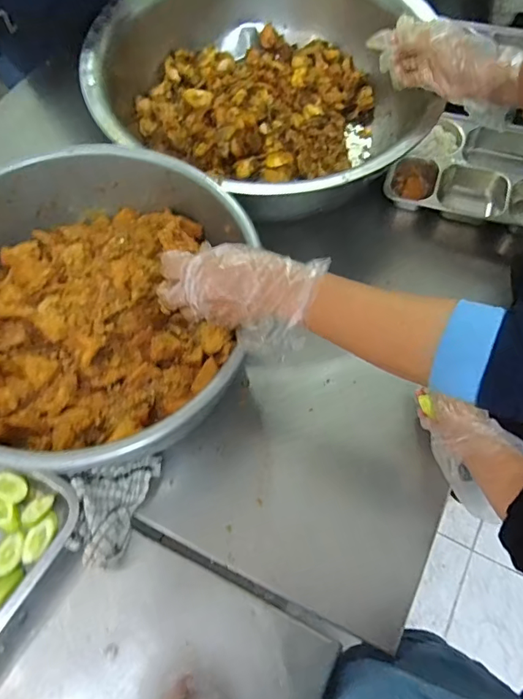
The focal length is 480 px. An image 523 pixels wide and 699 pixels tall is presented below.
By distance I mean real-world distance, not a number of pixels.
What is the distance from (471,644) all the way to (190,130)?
139.1 centimetres

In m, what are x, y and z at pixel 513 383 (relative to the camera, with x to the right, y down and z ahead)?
(0.196, 0.027, 0.366)

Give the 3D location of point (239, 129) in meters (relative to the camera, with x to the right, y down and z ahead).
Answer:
(-0.036, -0.362, 0.809)

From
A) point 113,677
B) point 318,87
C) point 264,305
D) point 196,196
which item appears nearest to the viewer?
point 264,305

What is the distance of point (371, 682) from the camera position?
1.561ft

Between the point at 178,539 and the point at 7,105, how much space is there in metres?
0.933

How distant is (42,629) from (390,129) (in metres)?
0.926

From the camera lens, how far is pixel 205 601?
1.850ft

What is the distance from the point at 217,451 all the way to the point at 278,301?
0.269 meters

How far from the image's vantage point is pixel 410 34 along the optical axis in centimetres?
64.7

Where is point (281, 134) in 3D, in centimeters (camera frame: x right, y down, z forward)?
(3.4, -35.6, 81.3)

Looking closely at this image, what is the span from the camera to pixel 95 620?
558mm

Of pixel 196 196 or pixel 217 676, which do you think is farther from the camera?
pixel 196 196

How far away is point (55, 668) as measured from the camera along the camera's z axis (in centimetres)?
53.7

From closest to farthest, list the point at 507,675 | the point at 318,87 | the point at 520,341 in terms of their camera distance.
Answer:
the point at 520,341 → the point at 318,87 → the point at 507,675

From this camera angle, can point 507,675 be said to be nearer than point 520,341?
No

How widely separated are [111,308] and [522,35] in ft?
3.085

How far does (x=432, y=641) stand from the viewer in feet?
1.993

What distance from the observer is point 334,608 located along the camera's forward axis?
0.553 m

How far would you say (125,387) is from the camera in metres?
0.588

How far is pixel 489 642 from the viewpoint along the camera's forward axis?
1.222m

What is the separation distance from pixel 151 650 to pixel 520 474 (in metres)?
0.450
